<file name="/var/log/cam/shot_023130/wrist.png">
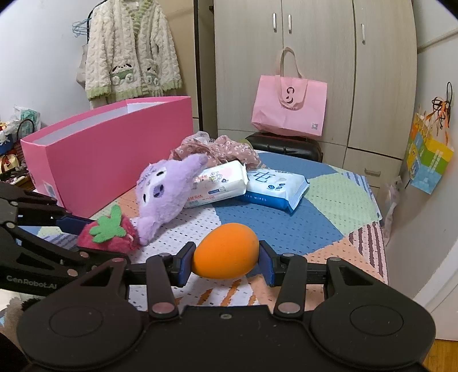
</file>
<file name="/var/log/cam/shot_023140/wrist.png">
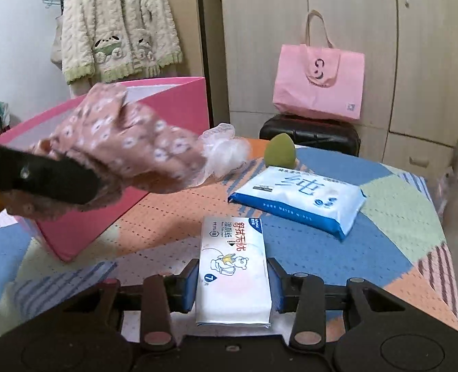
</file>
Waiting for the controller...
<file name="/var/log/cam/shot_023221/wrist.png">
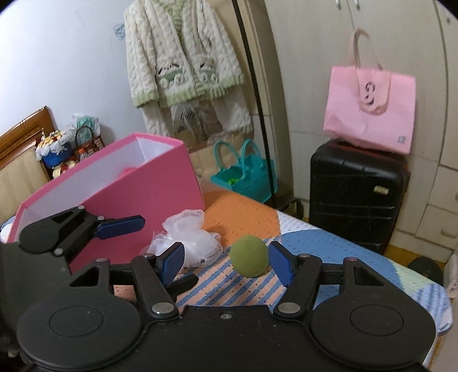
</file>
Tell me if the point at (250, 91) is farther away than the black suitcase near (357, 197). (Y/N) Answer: Y.
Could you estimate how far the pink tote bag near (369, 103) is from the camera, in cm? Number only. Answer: 50.8
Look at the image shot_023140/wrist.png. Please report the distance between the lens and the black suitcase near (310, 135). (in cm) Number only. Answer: 81.4
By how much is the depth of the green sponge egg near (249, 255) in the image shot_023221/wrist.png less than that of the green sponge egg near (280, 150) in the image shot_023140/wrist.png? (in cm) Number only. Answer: 11.0
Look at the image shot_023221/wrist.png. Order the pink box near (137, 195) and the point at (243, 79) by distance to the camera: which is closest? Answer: pink box near (137, 195)
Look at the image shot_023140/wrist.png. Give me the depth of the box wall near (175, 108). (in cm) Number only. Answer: 30.3
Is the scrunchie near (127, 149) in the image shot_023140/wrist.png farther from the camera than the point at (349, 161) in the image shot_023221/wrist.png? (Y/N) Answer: N.
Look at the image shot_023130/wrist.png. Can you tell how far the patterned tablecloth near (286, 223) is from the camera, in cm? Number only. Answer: 22.6
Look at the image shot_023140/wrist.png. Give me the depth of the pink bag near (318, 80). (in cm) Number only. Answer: 79.4
